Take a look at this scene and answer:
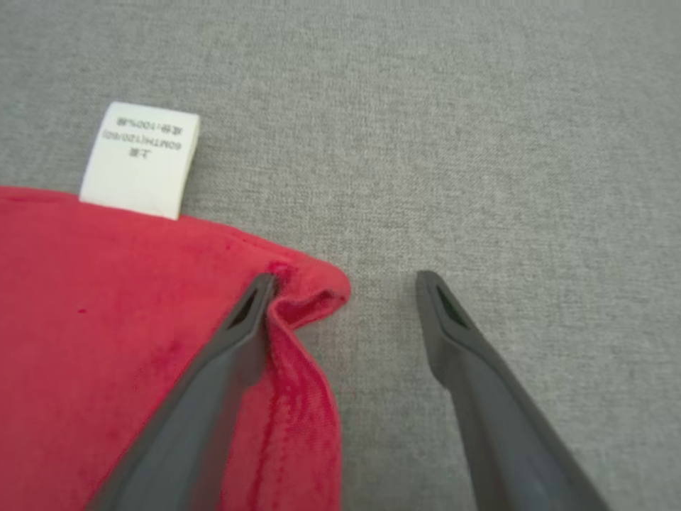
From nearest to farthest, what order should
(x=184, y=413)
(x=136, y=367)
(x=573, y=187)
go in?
1. (x=184, y=413)
2. (x=136, y=367)
3. (x=573, y=187)

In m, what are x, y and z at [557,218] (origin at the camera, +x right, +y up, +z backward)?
(0.078, 0.013, -0.126)

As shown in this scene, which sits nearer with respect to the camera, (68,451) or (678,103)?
(68,451)

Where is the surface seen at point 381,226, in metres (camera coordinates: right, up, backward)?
(0.013, 0.010, -0.114)

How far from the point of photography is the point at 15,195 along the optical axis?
0.097m

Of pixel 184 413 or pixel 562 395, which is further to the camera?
pixel 562 395

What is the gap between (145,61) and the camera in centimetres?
12.6

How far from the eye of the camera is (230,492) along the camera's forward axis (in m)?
0.080

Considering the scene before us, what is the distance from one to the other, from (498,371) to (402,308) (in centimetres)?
3.7

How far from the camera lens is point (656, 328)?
11.6cm

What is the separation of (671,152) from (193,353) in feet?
0.662

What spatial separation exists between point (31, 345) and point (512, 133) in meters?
0.171

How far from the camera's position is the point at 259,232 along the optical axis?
0.107 meters

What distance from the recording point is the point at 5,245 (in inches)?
3.63

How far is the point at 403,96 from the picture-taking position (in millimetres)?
136

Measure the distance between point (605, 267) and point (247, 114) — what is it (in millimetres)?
136

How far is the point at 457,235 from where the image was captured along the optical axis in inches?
4.61

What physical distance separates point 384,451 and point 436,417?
0.056 feet

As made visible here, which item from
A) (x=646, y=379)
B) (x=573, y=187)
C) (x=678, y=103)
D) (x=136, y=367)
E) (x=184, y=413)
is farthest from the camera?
(x=678, y=103)

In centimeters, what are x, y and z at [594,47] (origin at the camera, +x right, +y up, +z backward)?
(12.4, 10.2, -16.8)

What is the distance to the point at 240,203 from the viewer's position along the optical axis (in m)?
0.110

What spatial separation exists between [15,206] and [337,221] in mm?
94

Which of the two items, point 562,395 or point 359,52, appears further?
point 359,52
